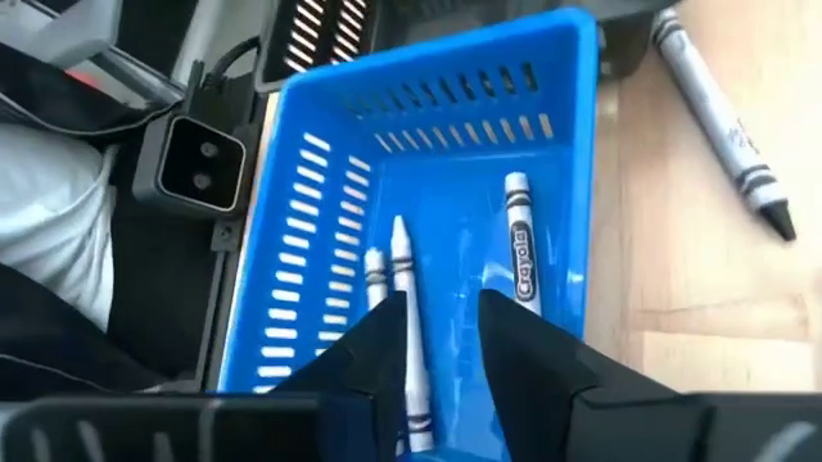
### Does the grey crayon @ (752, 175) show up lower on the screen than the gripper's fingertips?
No.

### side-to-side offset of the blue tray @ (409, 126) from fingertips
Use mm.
10 mm left, more or less.

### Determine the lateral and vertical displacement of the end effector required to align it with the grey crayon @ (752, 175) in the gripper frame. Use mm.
Move the gripper 91 mm right and 29 mm up.

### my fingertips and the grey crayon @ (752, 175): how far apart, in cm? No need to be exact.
Around 10 cm, I'd say.

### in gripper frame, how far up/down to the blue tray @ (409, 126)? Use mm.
In gripper coordinates, the vertical correction needed to align with the blue tray @ (409, 126) is 37 mm up.

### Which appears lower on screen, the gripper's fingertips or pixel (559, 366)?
In the picture, pixel (559, 366) appears lower than the gripper's fingertips.

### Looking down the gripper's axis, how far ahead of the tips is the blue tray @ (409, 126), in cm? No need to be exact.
8 cm from the fingertips.

